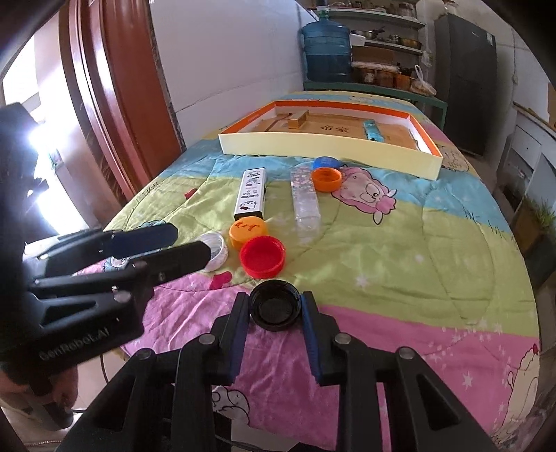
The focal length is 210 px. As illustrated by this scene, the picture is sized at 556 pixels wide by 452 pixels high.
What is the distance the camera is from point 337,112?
37.4cm

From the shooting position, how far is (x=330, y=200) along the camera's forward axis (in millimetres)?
192

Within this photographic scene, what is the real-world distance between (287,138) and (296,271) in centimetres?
17.7

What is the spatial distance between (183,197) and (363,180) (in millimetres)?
203

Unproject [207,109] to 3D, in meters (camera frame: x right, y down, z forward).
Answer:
(-0.141, -0.277, 0.360)

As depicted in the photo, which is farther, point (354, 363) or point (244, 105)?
point (244, 105)

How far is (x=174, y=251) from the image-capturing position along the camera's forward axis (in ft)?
0.359

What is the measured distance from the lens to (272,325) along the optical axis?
11.4 centimetres

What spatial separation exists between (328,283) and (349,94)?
2.634 ft

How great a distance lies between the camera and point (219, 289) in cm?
14.4

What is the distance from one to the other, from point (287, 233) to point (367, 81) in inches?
47.40

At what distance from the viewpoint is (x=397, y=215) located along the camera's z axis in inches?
6.66

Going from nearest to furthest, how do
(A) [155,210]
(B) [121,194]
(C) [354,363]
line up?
(C) [354,363]
(A) [155,210]
(B) [121,194]

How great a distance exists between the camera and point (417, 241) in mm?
147

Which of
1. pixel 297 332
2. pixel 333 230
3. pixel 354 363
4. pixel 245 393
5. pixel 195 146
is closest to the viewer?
pixel 354 363

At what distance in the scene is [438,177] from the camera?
8.14 inches

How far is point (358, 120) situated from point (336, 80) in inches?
32.57

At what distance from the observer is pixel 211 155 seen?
0.978ft

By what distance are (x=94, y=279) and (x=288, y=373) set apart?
10.7 cm

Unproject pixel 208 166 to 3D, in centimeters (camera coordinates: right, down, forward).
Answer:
(-9.5, -10.8, 27.4)

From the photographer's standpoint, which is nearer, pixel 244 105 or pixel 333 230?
pixel 333 230

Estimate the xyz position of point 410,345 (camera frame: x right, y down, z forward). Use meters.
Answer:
(0.080, 0.060, 0.097)

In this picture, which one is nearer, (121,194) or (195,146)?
(195,146)
